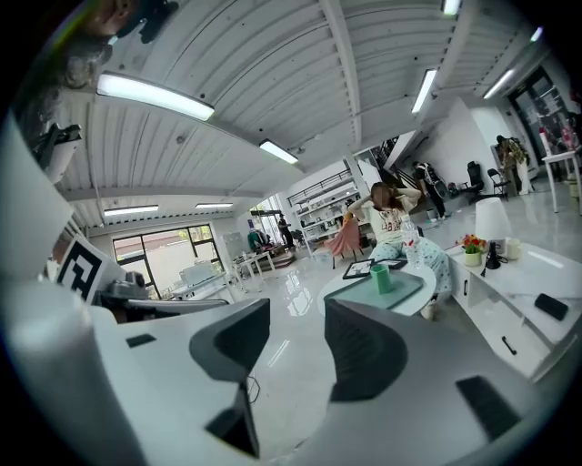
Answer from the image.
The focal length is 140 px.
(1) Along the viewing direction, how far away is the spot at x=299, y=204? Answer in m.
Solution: Around 4.15 m.
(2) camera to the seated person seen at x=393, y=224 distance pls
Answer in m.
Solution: Approximately 1.07 m.
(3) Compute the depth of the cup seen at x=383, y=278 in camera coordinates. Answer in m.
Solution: Roughly 0.40 m.
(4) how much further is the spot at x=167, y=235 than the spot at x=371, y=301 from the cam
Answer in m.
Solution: Roughly 2.99 m.
